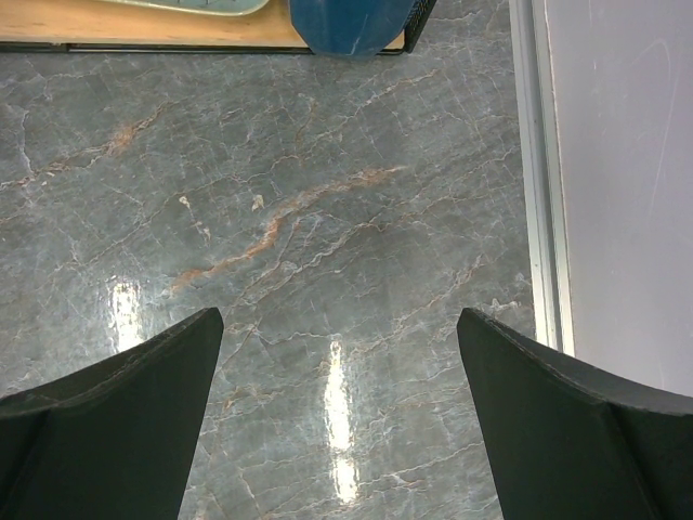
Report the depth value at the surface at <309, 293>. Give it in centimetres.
I'd estimate 28.4 cm.
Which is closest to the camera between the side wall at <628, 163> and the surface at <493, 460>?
It looks like the surface at <493, 460> is nearer.
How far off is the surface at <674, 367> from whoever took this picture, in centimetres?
The depth is 25.5 cm.
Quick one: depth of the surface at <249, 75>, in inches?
Its depth is about 11.0 in.
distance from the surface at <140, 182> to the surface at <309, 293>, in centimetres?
approx 13.2 cm
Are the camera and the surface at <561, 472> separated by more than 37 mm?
Yep
